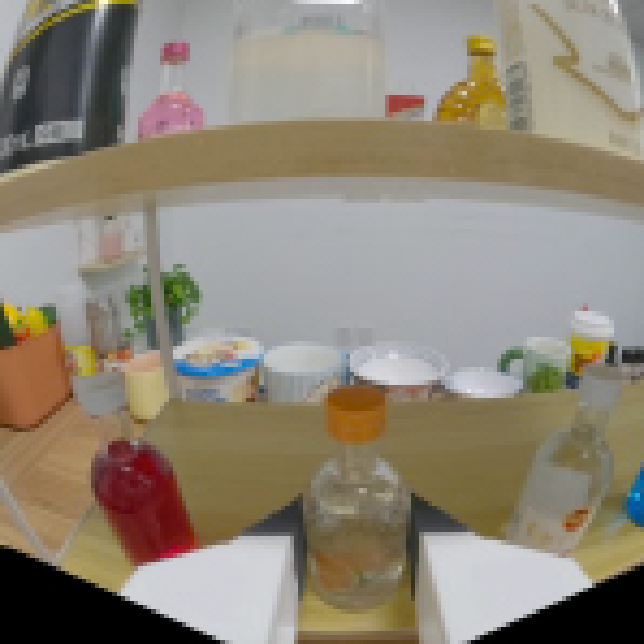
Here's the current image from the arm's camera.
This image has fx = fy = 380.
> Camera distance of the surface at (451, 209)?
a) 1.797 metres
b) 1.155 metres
a)
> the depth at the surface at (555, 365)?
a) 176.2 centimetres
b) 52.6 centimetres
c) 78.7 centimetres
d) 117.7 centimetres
b)
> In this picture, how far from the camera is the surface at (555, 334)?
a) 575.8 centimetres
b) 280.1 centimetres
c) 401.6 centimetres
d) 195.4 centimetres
d)
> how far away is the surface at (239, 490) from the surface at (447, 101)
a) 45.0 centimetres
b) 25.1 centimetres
b)
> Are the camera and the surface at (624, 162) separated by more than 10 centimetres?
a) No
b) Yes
a)
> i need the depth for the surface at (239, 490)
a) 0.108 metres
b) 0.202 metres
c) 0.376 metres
b)
